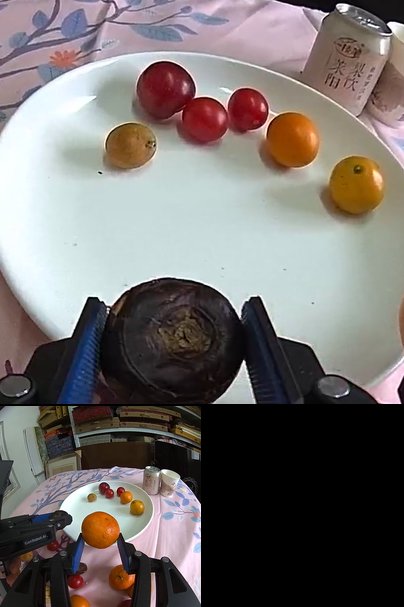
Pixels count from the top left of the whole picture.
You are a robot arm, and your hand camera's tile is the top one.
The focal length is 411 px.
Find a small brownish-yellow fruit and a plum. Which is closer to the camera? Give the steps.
Small brownish-yellow fruit: pixel (130, 146), depth ≈ 22.8 cm
Plum: pixel (166, 90), depth ≈ 25.7 cm
Compare the depths: 22.8 < 25.7
Answer: small brownish-yellow fruit
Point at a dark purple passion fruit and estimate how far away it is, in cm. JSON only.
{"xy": [174, 346], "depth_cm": 10.4}
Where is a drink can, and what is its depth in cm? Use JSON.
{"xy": [354, 59], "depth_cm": 29.3}
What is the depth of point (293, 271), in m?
0.215
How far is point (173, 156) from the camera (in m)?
0.258
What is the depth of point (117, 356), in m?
0.103
